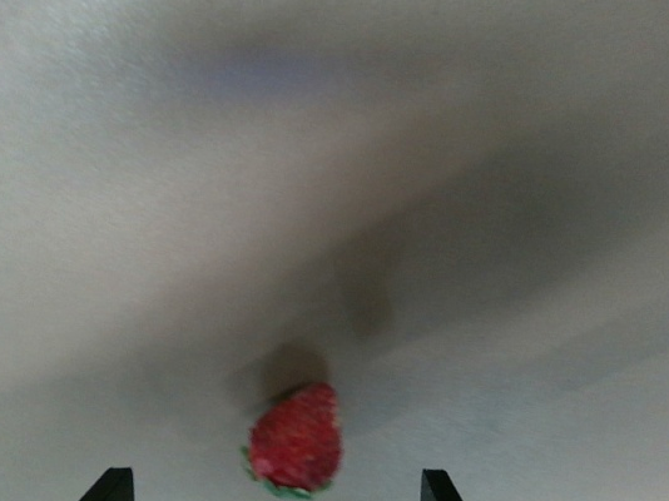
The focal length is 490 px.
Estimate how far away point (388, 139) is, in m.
0.125
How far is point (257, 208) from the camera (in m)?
0.133
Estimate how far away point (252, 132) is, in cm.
12.3
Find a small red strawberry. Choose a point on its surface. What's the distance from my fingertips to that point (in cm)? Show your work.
Where the fingertips would meet: pixel (279, 479), depth ≈ 16.4 cm
Small red strawberry: pixel (293, 454), depth ≈ 14.8 cm
Ahead = object depth - fingertip depth = 14.8 - 16.4 = -1.6 cm
Right of the fingertips ≈ 0.5 cm
Down from the fingertips ≈ -1.4 cm
Straight-line distance = sqrt(ahead^2 + right^2 + down^2) = sqrt((-1.6)^2 + 0.5^2 + (-1.4)^2) = 2.2 cm
